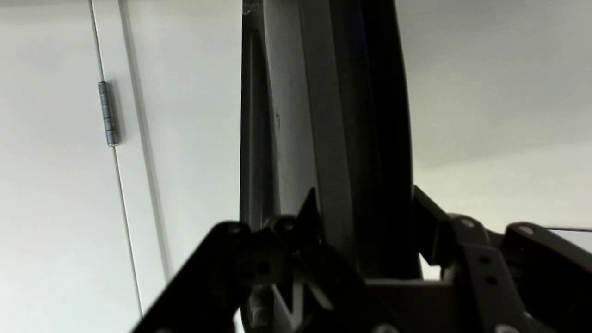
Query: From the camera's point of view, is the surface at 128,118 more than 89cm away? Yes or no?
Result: No.
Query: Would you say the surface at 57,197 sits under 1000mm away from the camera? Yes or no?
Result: Yes.
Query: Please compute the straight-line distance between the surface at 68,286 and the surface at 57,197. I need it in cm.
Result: 17.1cm.
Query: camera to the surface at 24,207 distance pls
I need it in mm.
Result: 633mm.
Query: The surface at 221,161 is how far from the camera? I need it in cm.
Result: 69.0cm.
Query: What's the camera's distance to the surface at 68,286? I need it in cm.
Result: 64.7cm.
